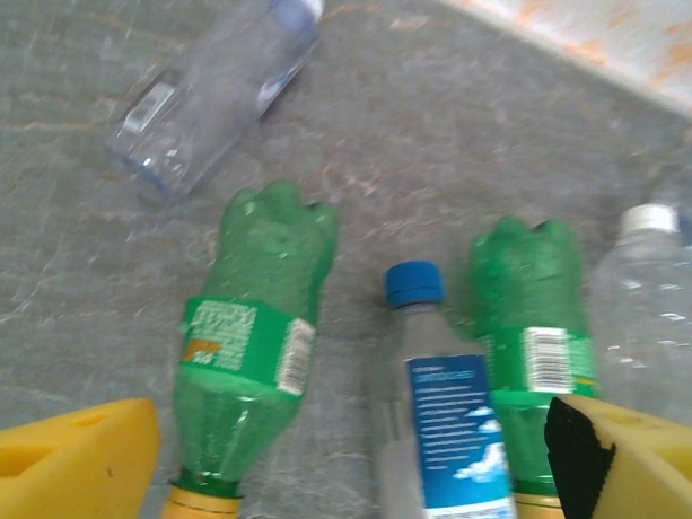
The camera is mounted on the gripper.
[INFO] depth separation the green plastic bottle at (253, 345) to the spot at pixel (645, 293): 3 inches
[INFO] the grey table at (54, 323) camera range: 9 inches
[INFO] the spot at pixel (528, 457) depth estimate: 8 inches
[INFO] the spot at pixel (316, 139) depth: 12 inches
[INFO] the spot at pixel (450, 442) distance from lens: 8 inches
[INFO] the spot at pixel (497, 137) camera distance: 13 inches
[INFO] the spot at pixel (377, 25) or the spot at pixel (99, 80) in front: the spot at pixel (99, 80)
